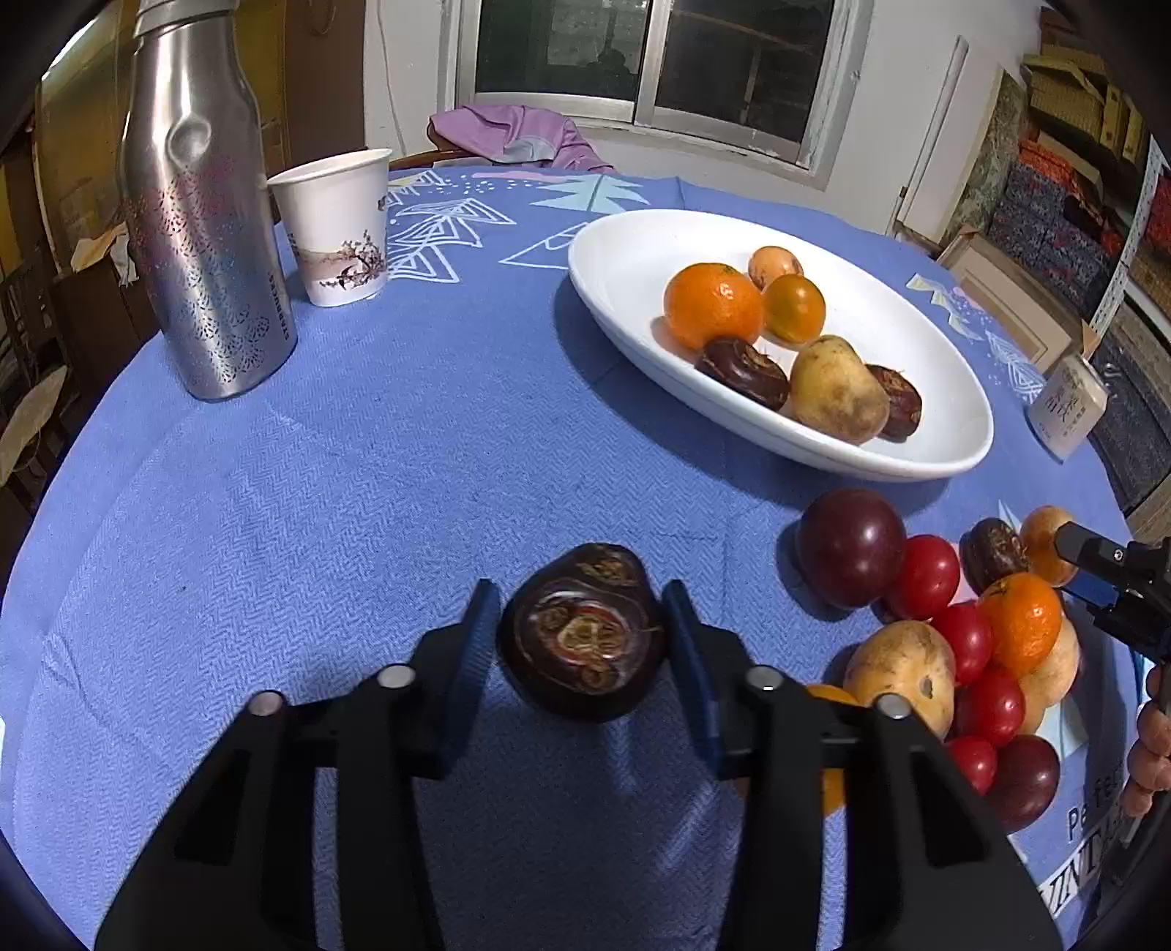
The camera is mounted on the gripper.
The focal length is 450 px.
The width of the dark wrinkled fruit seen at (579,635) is 4.1 centimetres.
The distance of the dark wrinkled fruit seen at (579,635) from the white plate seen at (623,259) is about 21.8 centimetres.
